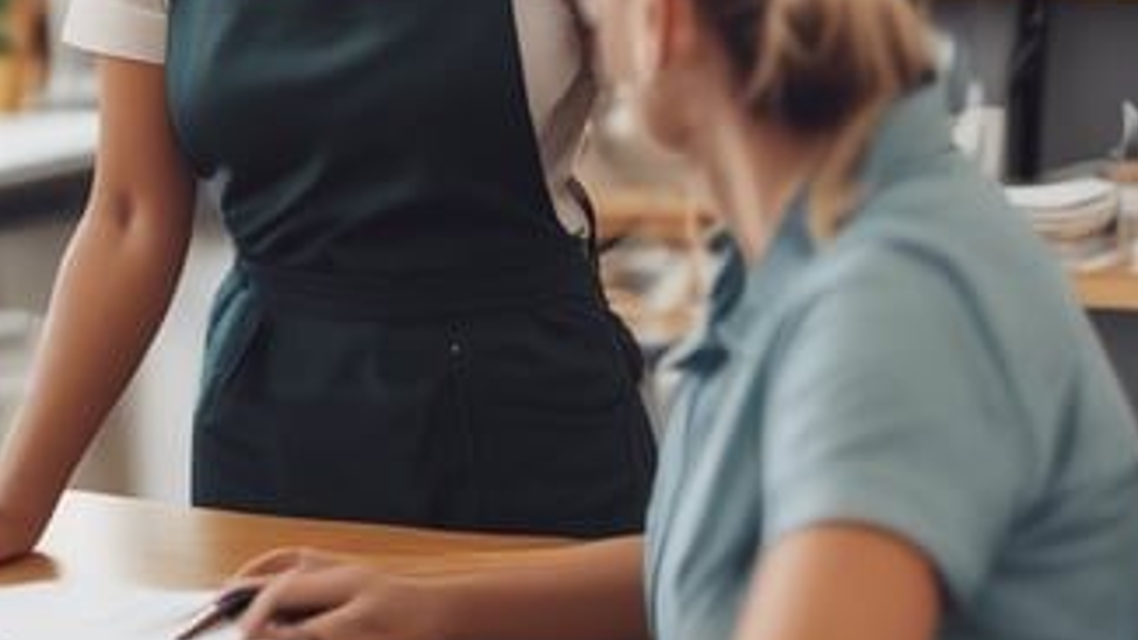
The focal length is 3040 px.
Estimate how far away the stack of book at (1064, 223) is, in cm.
409.4
